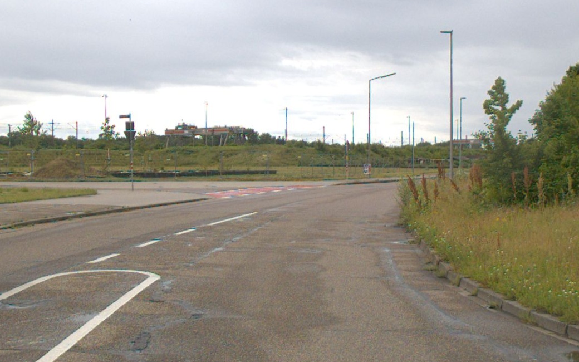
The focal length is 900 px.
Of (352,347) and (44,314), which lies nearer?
(352,347)

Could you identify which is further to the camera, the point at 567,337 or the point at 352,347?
the point at 567,337

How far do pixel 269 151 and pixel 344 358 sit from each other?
60.6 m

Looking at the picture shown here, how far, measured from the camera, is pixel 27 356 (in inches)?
262

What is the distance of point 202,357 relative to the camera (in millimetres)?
6733

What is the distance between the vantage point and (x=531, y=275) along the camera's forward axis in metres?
10.3

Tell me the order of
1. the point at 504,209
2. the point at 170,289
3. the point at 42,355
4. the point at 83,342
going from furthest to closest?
the point at 504,209 → the point at 170,289 → the point at 83,342 → the point at 42,355

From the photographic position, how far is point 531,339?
7.94 m

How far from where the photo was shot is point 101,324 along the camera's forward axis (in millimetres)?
8001

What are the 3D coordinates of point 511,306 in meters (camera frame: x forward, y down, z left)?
(9.77, 1.28, -2.40)

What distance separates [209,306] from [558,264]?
4269 millimetres

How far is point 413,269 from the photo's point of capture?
43.1 feet

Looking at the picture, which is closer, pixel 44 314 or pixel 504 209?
pixel 44 314

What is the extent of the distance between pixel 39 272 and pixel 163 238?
223 inches

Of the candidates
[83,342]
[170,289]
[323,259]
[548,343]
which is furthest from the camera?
[323,259]

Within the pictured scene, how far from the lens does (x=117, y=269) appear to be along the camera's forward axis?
12.1 meters

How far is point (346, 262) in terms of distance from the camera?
45.5 ft

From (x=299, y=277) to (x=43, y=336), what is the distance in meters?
4.80

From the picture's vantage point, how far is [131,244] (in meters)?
15.9

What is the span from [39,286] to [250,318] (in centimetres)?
310

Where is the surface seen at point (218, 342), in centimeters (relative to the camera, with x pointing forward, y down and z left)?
(735, 125, 58)

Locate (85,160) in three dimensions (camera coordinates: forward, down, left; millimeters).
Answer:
(70849, -1517, 16131)

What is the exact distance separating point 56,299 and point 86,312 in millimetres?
778
